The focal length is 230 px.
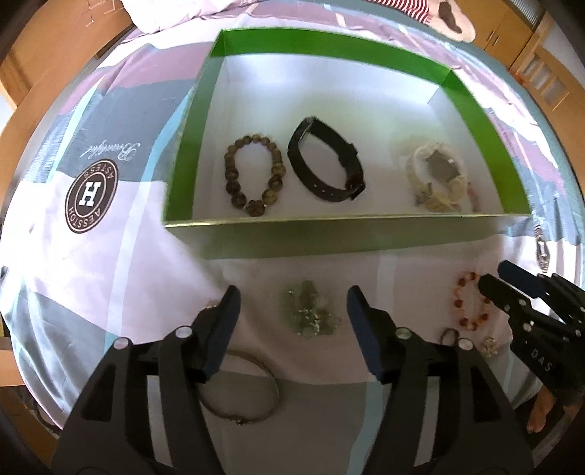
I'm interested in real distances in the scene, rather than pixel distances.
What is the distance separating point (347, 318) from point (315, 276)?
38 mm

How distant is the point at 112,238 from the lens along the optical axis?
14.7cm

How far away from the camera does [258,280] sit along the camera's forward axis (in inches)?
5.91

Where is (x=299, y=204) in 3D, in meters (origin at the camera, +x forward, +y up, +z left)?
(0.168, 0.021, -0.006)

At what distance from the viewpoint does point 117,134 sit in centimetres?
17.9

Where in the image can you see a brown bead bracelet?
(253, 175)

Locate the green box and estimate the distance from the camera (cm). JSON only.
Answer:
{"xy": [365, 234], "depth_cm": 11.7}

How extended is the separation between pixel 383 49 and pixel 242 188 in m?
0.21

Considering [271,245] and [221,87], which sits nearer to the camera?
[271,245]

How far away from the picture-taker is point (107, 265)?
0.14m

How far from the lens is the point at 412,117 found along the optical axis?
0.724 feet

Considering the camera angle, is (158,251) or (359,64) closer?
(158,251)

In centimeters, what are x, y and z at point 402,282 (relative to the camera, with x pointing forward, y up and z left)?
(15.9, -3.9, -8.6)

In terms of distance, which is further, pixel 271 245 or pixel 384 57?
pixel 384 57

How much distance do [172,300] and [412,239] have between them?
0.567 feet

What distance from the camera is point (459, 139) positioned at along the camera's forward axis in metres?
0.20

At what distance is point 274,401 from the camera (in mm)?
124

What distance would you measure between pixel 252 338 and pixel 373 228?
104mm

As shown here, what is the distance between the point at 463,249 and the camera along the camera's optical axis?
17.3cm
